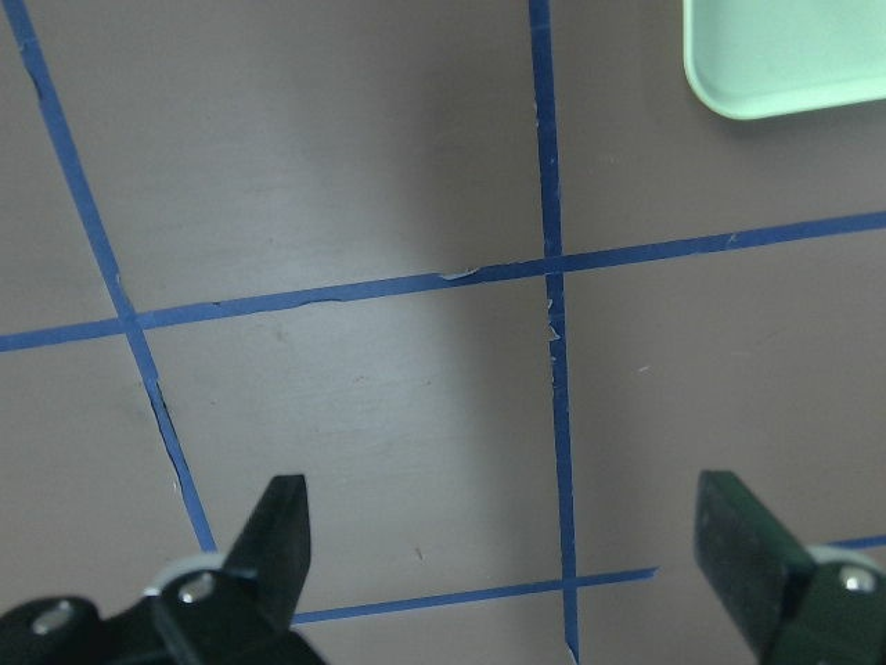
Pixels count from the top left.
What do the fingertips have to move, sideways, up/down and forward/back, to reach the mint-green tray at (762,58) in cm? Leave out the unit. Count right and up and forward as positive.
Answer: [13.8, 13.8, 20.0]
